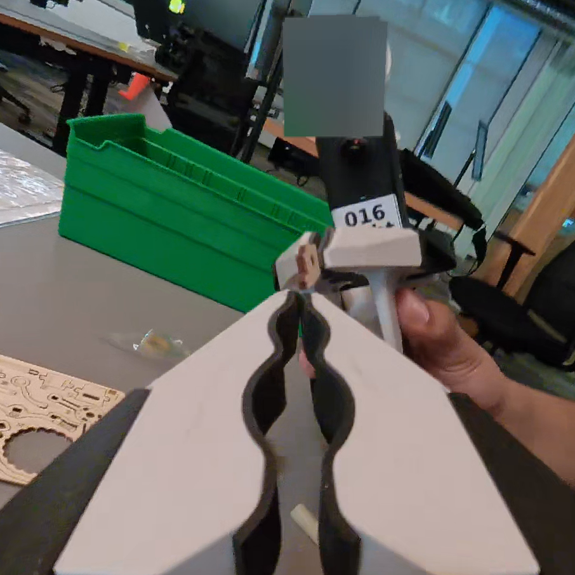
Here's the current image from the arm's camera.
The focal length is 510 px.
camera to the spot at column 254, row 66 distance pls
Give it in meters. 1.251 m.
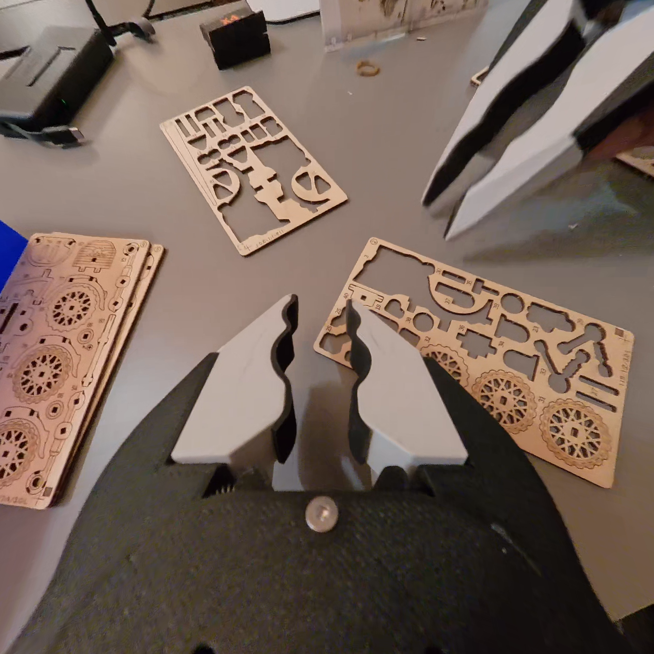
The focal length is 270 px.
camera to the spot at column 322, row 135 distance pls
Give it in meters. 0.233 m.
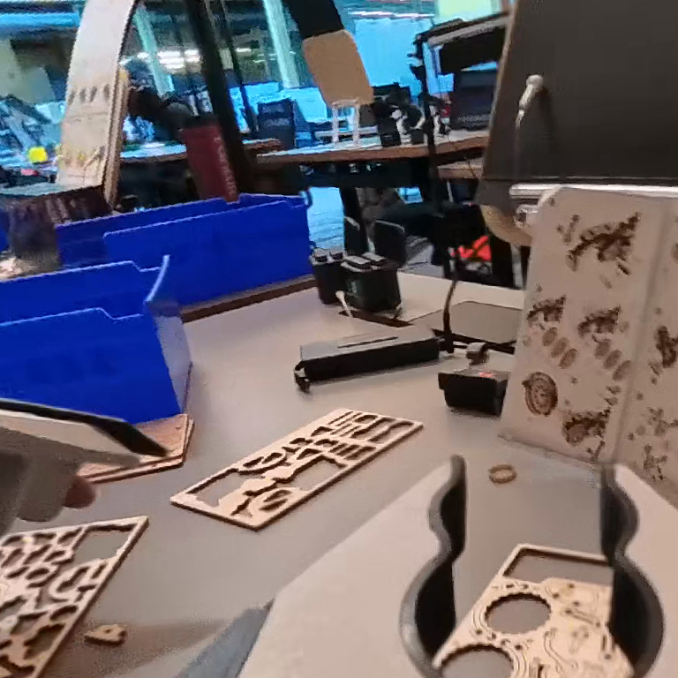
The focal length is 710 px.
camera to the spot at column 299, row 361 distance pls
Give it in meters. 0.784 m.
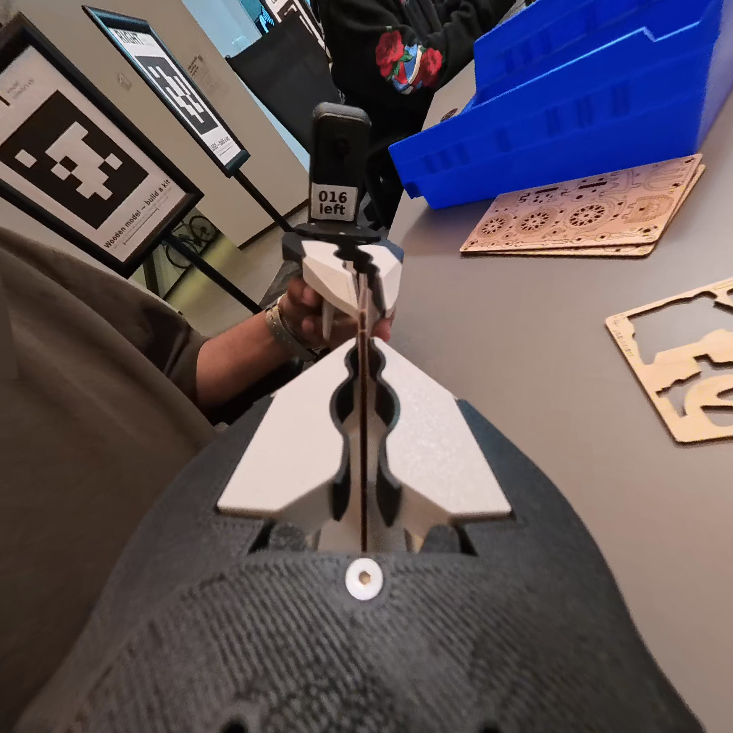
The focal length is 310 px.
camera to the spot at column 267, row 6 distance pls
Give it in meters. 1.116 m.
